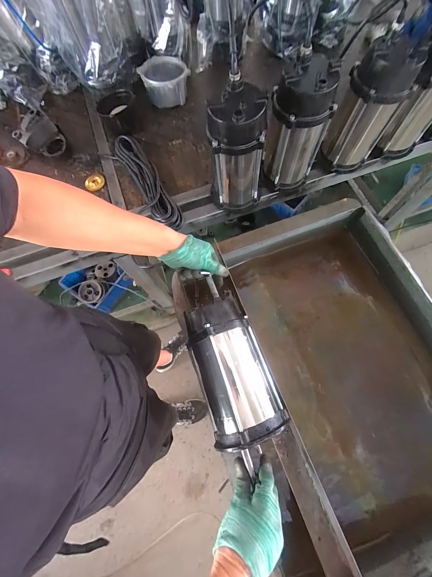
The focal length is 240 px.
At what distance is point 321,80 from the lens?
44.5cm

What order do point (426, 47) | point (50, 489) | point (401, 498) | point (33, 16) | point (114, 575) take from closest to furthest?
point (50, 489) < point (426, 47) < point (401, 498) < point (33, 16) < point (114, 575)

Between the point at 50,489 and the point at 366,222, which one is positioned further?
the point at 366,222

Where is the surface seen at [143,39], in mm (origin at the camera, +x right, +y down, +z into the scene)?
(-250, -853, 811)

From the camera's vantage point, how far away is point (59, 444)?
0.752 ft

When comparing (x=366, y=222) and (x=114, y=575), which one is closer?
(x=366, y=222)

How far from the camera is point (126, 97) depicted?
80.1 centimetres

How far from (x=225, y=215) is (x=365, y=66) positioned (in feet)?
1.425

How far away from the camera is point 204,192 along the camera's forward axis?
0.696 meters

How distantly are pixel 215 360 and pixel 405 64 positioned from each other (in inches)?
26.86

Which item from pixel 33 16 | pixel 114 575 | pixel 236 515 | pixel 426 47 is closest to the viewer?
pixel 236 515

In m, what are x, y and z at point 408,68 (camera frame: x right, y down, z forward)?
(0.379, -0.433, 0.464)

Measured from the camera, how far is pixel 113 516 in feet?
3.671

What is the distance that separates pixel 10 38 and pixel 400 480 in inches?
67.36

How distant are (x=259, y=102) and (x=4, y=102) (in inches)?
40.45

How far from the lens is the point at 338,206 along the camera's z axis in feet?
2.181

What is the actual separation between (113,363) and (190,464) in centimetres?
109.1

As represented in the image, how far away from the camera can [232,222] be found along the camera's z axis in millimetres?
1508

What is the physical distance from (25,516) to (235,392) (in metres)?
0.291

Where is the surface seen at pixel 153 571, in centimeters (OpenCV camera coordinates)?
(-26.8, 120.4, 100.5)

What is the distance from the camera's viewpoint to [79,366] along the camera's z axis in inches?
11.26

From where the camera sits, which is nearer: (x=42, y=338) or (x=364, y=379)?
(x=42, y=338)

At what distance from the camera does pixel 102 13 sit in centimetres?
68.2
